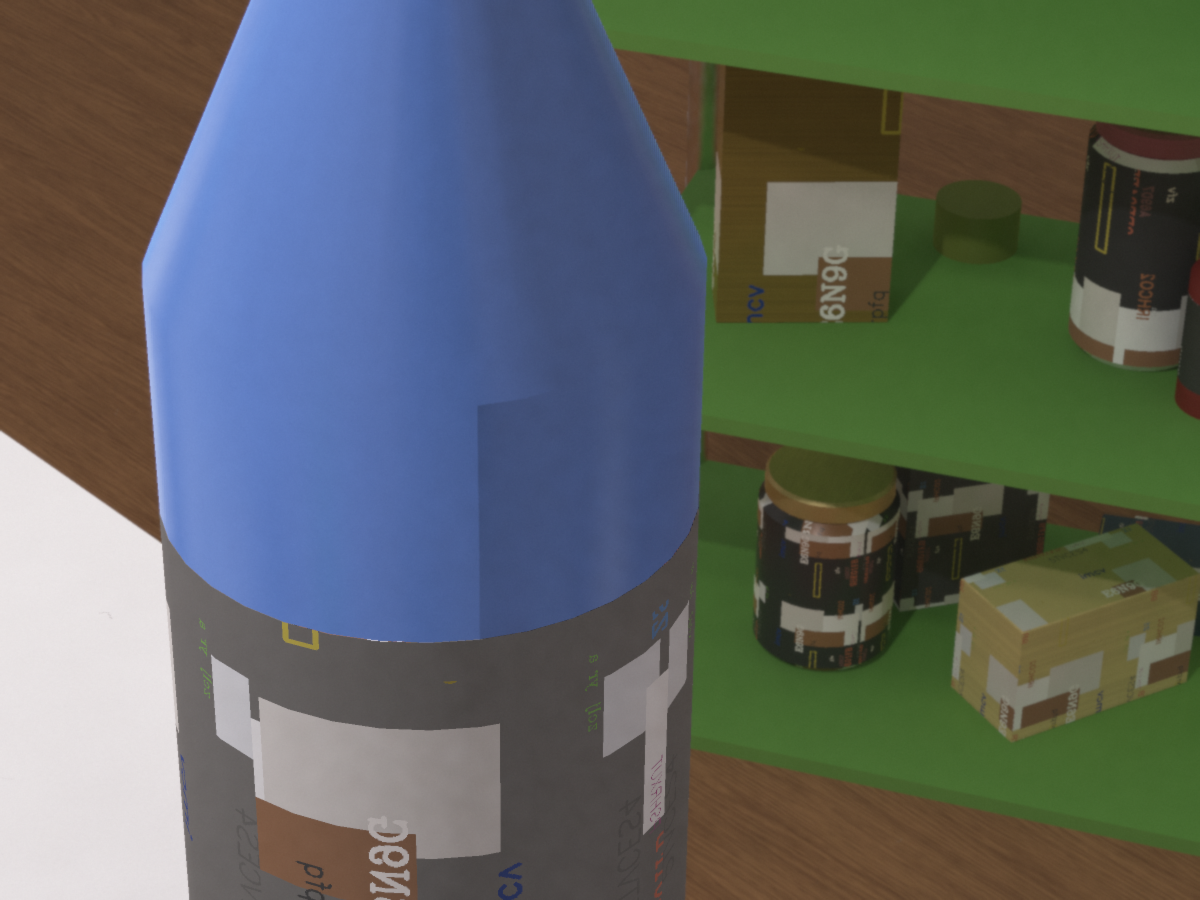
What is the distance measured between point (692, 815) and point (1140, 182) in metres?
0.43

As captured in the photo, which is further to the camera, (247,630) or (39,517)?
(39,517)

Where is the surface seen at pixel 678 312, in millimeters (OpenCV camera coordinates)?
(10, -18, 397)

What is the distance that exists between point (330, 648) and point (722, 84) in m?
1.30

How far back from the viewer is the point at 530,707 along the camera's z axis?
407 mm

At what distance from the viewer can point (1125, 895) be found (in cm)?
167.0

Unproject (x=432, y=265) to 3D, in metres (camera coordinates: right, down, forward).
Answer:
(-0.021, -0.023, 0.376)

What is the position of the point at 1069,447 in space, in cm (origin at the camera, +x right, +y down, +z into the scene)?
(25.1, -0.1, 163.1)

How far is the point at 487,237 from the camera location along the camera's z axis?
377 millimetres

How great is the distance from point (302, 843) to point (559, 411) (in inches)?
3.07

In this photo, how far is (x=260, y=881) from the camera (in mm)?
429

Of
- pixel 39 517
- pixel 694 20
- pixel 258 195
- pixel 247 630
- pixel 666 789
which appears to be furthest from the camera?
pixel 694 20

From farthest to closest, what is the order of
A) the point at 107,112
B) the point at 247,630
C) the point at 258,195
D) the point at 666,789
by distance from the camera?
the point at 107,112 → the point at 666,789 → the point at 247,630 → the point at 258,195

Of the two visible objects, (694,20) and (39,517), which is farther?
(694,20)

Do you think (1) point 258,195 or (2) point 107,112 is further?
(2) point 107,112

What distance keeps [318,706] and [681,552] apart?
2.13 inches

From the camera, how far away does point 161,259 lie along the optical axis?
39.9 cm

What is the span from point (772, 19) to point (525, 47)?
1206 mm

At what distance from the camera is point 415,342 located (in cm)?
37.7

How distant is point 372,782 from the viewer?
1.348 feet

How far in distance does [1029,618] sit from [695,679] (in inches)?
8.19

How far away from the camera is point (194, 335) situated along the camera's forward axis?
389mm

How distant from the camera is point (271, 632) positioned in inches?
15.89
